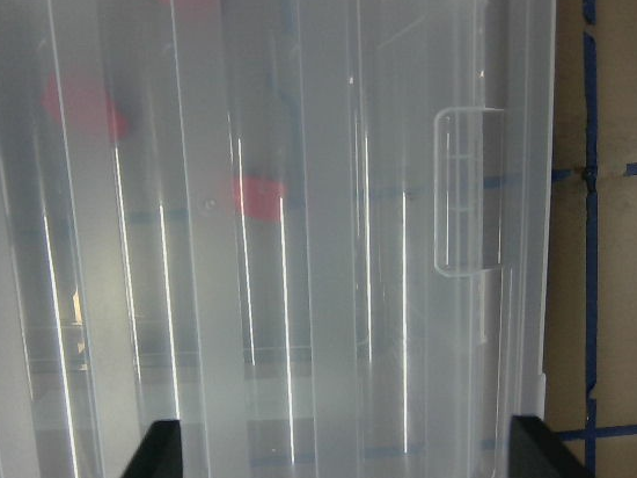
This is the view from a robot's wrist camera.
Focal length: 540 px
Question: Which is nearer to the camera, would you say: the spot at (549,437) or the spot at (592,75)?
[A] the spot at (549,437)
[B] the spot at (592,75)
Answer: A

Question: Estimate how far from the lens the spot at (586,104) is.
[A] 9 centimetres
[B] 44 centimetres
[C] 20 centimetres
Answer: B

Question: i need the depth for the spot at (623,440)
[A] 49 centimetres
[B] 90 centimetres
Answer: A

Question: Depth of the spot at (600,46) from the viewer?
[A] 83 centimetres
[B] 43 centimetres
Answer: B

Question: i need the depth for the spot at (634,107)
[A] 95 centimetres
[B] 44 centimetres
Answer: B

Question: Tell me the distance from the camera to the spot at (636,375).
[A] 26 centimetres
[B] 48 centimetres
Answer: B

